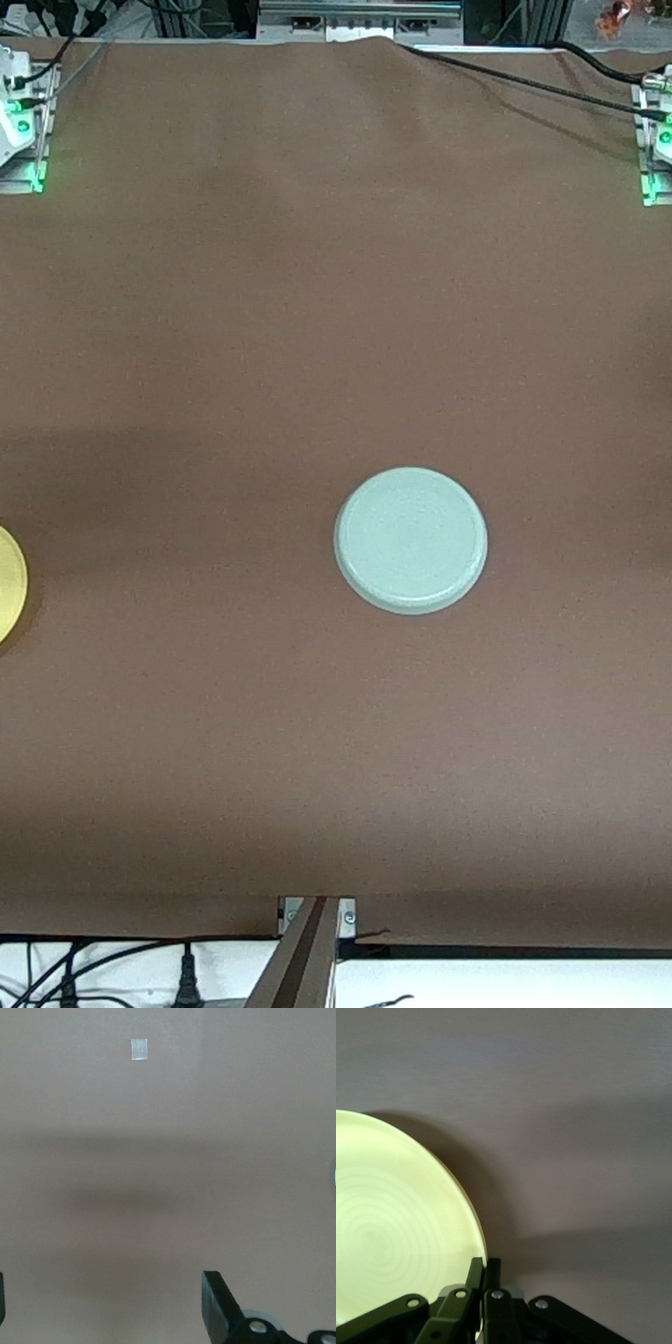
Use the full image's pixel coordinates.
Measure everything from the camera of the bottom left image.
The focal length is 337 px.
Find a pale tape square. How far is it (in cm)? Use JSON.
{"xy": [139, 1049], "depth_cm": 50.1}
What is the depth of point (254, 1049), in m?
0.496
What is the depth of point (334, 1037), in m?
0.490
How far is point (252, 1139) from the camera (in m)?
0.526
